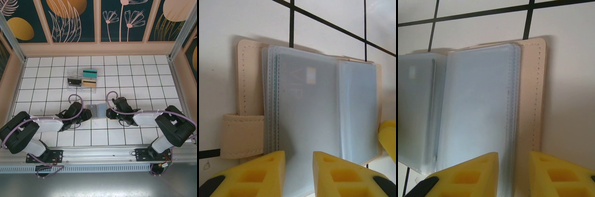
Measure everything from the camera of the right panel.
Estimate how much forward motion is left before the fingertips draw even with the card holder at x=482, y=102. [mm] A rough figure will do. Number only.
27

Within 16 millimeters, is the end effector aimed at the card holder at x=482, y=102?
no

